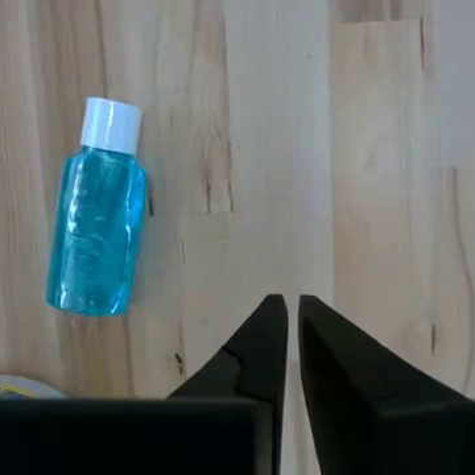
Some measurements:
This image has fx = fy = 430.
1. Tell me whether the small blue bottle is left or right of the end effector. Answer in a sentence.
Aligning the TCP with the small blue bottle requires a shift to the left.
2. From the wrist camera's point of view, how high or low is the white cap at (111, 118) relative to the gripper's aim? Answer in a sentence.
Viewed through the wrist-mounted camera, the white cap at (111, 118) is displaced vertically from the gripper's boresight by 4.1 centimeters up.
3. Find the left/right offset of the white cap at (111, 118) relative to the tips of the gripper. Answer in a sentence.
Taken left-right from the claw, the white cap at (111, 118) is located 6.6 centimeters to the left.
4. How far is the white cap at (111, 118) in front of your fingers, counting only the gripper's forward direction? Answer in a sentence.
Along where the gripper points, the separation between its tips and the white cap at (111, 118) is 8.1 centimeters.
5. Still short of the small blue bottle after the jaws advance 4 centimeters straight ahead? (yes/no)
Yes.
